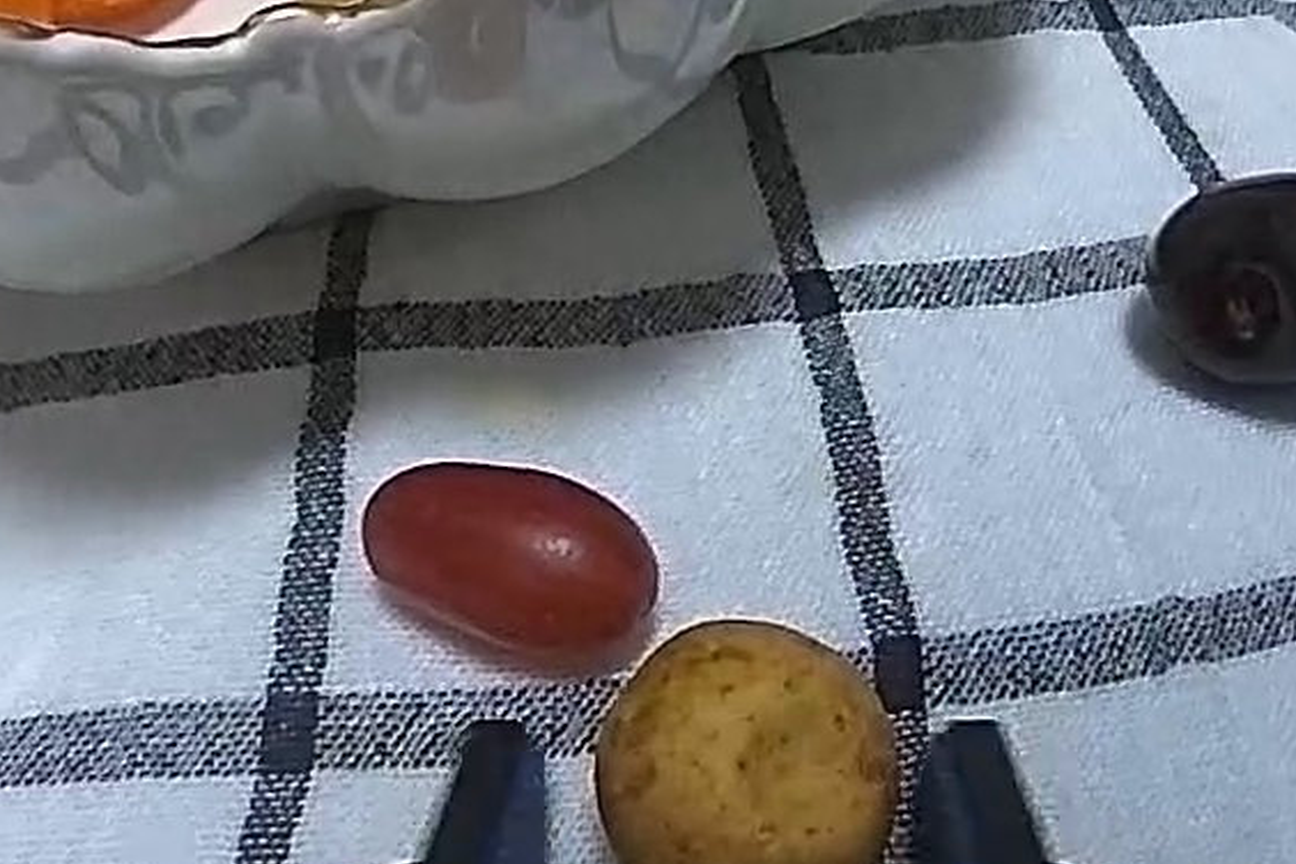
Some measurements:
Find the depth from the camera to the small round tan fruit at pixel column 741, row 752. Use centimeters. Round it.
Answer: 11 cm.
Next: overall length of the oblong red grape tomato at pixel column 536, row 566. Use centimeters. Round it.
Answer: 3 cm.
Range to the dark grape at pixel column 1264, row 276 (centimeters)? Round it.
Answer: 15 cm.
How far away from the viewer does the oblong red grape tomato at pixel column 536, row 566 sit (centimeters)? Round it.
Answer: 13 cm.
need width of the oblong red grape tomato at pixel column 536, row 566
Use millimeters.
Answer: 17 mm.
